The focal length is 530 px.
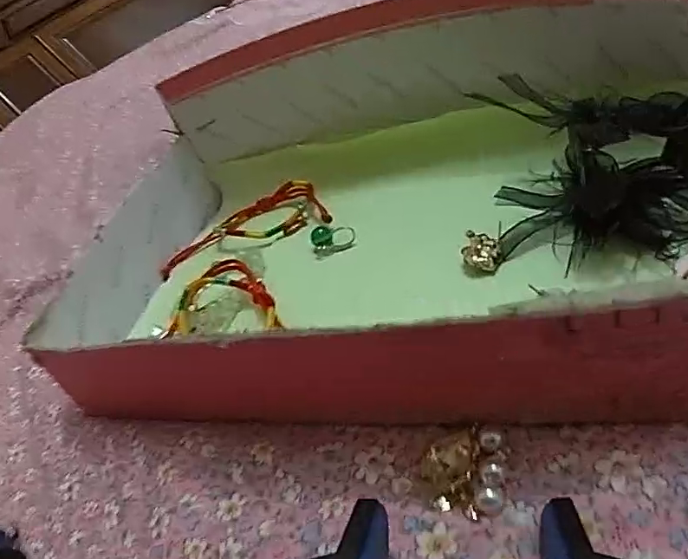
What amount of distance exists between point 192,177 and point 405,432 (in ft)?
0.719

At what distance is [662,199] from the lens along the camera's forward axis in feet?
0.519

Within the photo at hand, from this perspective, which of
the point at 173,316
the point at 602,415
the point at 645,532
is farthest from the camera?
the point at 173,316

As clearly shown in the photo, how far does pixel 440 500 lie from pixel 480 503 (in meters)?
0.011

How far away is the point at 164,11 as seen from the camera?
1.429 metres

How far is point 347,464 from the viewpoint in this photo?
14.8 cm

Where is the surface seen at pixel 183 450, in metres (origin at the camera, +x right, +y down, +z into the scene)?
(-0.059, 0.057, 0.177)

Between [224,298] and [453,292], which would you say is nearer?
[453,292]

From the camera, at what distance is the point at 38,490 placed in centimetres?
20.2

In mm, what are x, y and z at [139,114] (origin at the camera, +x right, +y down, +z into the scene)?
(-262, -212, 614)

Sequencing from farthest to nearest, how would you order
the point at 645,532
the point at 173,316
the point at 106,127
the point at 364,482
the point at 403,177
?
the point at 106,127, the point at 403,177, the point at 173,316, the point at 364,482, the point at 645,532

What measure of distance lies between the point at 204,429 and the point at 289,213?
0.121 m

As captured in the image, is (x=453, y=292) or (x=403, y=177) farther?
(x=403, y=177)

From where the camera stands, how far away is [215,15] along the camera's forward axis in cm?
117.0

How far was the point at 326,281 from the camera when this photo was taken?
214 mm

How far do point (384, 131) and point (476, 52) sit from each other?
6.2 cm

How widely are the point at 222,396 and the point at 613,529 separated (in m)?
0.119

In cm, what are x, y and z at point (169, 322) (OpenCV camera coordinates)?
(-8.2, 1.7, 23.9)

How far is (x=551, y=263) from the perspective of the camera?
0.172 m

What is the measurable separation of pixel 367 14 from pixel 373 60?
24 mm

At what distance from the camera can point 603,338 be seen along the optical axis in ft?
0.330

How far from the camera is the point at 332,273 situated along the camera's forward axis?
0.711 ft

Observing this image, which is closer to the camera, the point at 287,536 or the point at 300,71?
the point at 287,536
